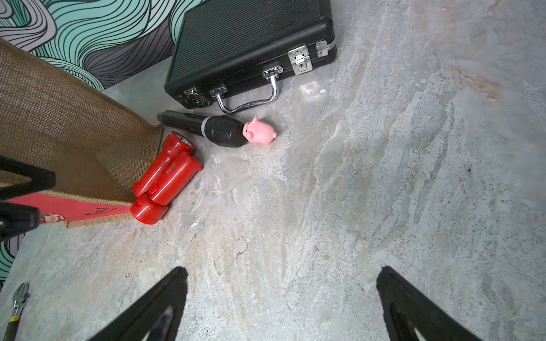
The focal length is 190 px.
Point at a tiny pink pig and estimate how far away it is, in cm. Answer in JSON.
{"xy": [258, 131], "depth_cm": 27.2}
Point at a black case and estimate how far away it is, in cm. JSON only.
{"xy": [237, 38], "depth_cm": 30.7}
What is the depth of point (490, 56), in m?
0.22
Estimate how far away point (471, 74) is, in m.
0.22
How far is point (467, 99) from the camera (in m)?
0.21
